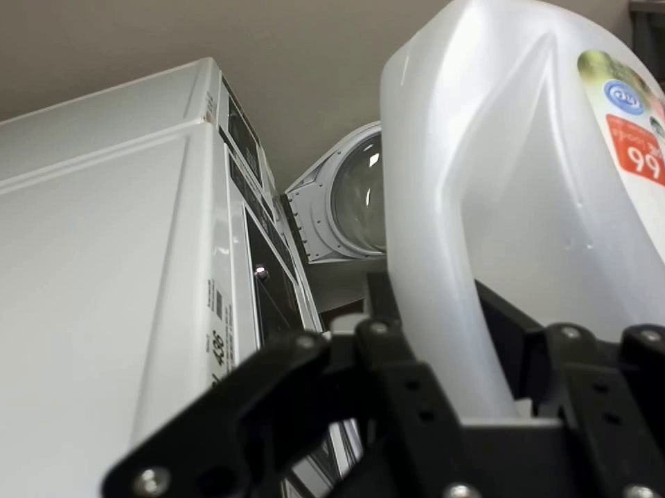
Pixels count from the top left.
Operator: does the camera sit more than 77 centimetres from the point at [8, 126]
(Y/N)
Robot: Y.
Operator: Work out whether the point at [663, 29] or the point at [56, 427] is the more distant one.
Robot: The point at [663, 29].
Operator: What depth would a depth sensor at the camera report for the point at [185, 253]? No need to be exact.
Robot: 39 centimetres.
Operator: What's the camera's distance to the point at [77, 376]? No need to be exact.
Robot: 29 centimetres.
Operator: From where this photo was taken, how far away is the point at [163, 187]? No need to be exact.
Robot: 55 centimetres.
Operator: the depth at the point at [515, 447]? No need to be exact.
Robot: 9 centimetres.
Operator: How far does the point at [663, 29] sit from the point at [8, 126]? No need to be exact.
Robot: 183 centimetres.
